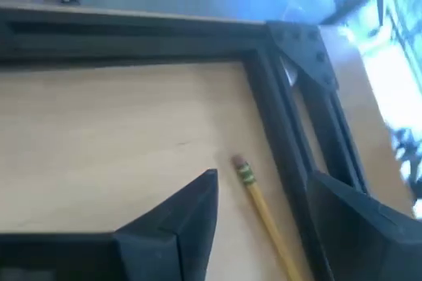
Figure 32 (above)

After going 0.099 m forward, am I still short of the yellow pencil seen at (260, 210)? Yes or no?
no
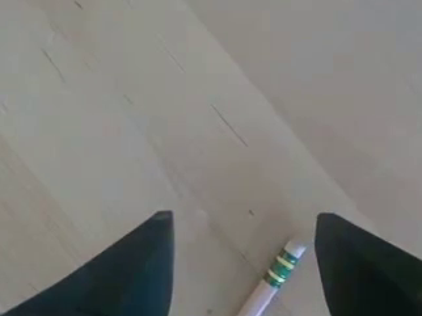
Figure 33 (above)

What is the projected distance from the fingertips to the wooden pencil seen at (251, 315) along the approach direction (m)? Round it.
0.04
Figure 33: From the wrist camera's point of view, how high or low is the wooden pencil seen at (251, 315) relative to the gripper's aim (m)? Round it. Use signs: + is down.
0.06
